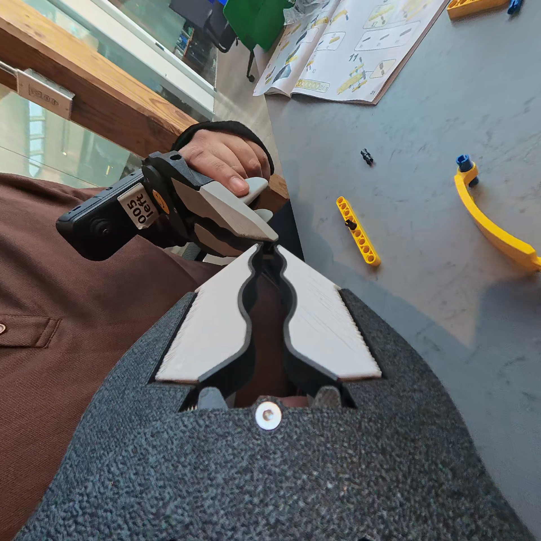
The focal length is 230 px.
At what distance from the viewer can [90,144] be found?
319.1 cm

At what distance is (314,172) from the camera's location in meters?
0.246

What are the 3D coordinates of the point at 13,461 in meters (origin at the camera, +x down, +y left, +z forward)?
(0.128, 0.173, 0.152)

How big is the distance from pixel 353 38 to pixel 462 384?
13.29 inches

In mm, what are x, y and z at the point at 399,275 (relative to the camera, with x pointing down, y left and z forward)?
(3, -84, 147)

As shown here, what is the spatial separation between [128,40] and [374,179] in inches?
216.23

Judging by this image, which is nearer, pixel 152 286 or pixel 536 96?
pixel 536 96

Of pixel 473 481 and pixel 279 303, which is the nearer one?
pixel 473 481

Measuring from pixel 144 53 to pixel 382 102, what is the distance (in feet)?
17.513

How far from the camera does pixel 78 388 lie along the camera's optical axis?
0.625 feet

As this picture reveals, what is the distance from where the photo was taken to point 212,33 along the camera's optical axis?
2.415 metres

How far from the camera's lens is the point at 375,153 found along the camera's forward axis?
189 mm

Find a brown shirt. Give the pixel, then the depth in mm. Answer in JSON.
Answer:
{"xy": [73, 307], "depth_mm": 217}

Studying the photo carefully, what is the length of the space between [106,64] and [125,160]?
341.4cm

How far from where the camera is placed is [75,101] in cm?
71.0

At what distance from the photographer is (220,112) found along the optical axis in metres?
3.804

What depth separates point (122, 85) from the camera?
739mm

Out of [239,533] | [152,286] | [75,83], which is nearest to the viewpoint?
[239,533]
